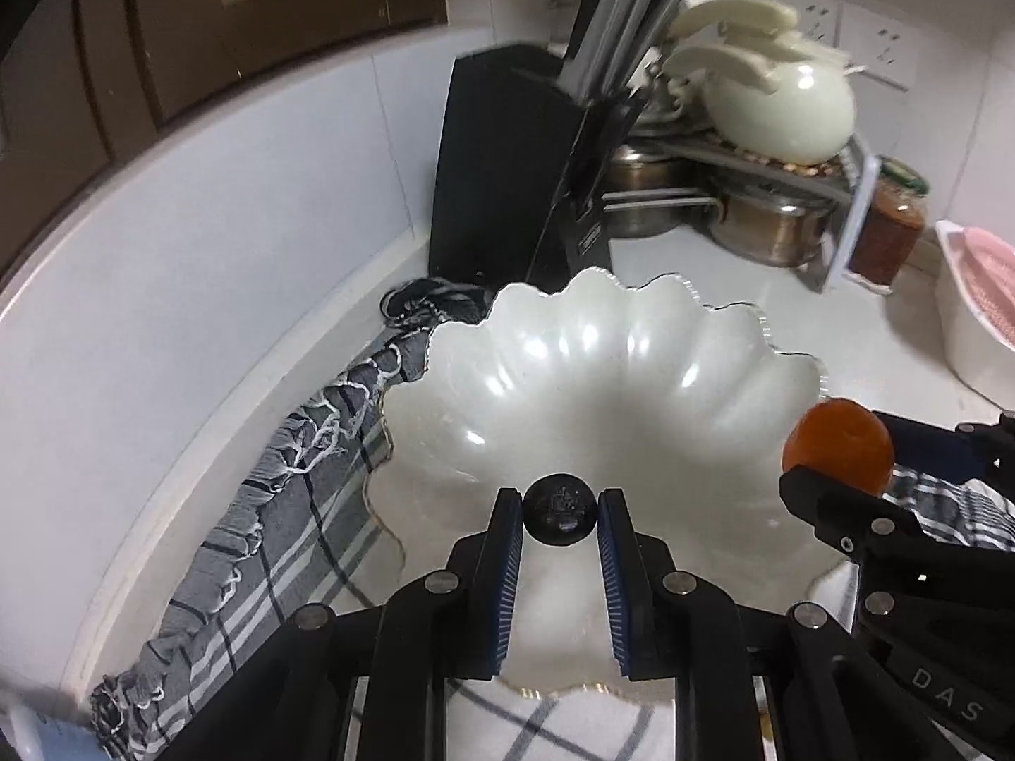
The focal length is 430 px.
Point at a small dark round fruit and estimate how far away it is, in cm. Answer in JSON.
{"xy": [558, 508], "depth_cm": 11.9}
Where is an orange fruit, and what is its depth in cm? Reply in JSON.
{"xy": [840, 439], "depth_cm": 12.3}
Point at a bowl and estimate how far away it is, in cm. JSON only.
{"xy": [652, 393], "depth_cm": 31.8}
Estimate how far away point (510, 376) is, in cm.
30.5
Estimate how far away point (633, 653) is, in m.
0.06
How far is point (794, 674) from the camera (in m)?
0.05
